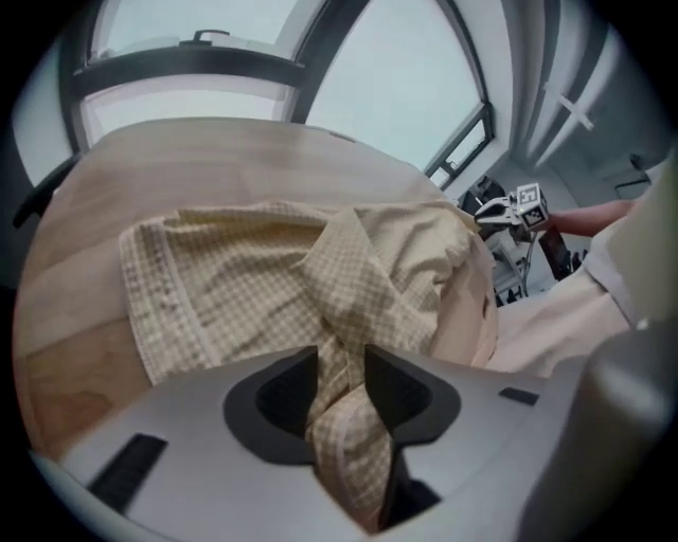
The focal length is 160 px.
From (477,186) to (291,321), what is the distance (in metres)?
1.647

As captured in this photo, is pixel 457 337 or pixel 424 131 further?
pixel 424 131

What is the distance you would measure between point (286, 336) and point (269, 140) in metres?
0.352

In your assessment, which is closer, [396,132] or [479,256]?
[479,256]

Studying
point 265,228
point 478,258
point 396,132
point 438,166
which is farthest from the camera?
point 438,166

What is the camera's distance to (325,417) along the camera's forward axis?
10.2 cm

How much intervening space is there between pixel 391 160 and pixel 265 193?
0.674 m

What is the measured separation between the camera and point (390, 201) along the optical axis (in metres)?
0.314

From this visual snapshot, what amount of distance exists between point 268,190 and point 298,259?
106 millimetres

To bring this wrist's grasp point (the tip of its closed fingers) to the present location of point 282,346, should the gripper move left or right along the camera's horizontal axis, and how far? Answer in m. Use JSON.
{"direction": "left", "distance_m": 0.048}

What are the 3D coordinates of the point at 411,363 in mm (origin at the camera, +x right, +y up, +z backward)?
(40, -53, -77)

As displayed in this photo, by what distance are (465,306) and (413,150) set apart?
157.0 cm

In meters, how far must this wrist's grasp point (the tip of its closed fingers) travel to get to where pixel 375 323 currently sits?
0.025

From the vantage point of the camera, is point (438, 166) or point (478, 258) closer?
point (478, 258)

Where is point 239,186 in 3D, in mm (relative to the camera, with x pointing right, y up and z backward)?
(-117, 97, -157)

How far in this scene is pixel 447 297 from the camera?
0.227 meters

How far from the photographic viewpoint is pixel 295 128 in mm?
346

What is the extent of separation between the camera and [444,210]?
373 mm

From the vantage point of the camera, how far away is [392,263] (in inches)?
7.02

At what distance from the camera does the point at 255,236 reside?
0.134 metres

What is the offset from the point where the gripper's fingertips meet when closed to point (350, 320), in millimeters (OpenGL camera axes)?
(0, 13, -13)

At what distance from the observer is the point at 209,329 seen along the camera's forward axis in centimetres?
8.4

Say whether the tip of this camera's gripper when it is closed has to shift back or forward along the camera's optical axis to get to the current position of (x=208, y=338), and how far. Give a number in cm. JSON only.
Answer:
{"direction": "back", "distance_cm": 2.9}

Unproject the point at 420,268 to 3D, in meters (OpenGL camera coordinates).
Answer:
(0.101, 0.002, -0.189)

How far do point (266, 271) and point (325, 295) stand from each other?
0.174ft

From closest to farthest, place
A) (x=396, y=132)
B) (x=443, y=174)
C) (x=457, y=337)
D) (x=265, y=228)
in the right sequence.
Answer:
(x=265, y=228) → (x=457, y=337) → (x=396, y=132) → (x=443, y=174)

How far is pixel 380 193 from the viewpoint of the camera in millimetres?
318
